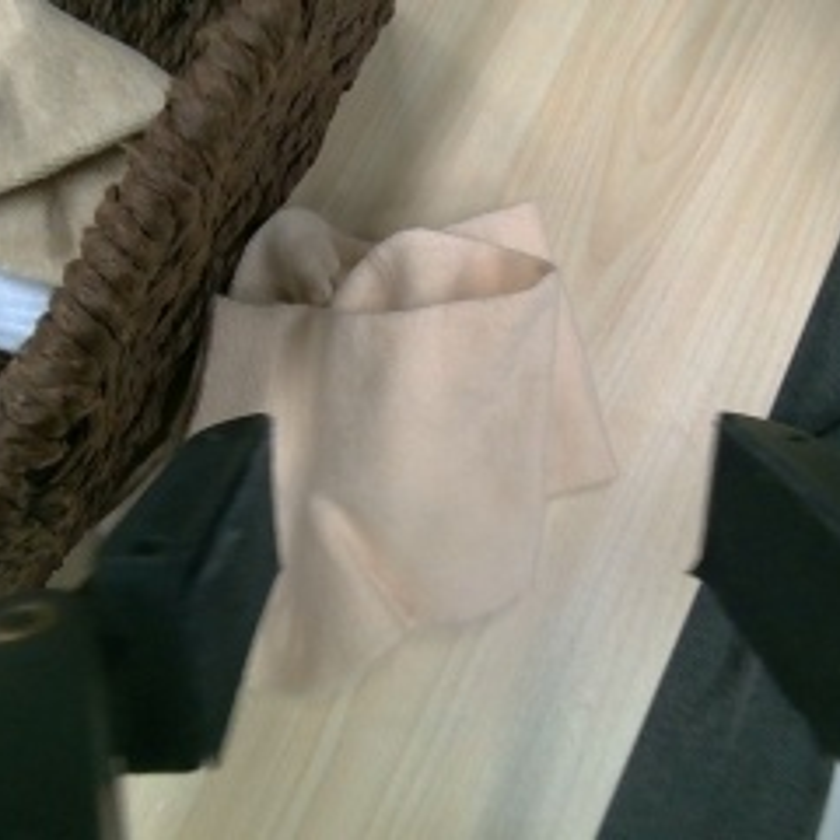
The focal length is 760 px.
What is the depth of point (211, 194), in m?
0.100
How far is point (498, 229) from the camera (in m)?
0.199
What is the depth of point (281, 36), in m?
0.089
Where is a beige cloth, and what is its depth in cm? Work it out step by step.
Location: (397, 344)
Opposite edges: (359, 241), (443, 621)
Size in the image = sqrt((443 - 359)^2 + (621 - 241)^2) = 389 px
Actual size: about 10.4 cm
Distance from the camera = focal length * actual size / size in the image = 760 * 10.4 / 389 = 20.3 cm
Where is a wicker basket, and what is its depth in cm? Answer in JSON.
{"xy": [33, 428], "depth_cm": 8.3}
